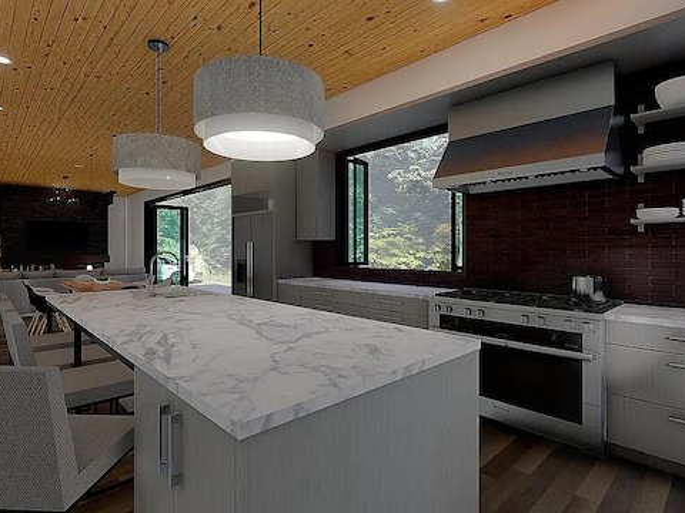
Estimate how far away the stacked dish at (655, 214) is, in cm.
252.0
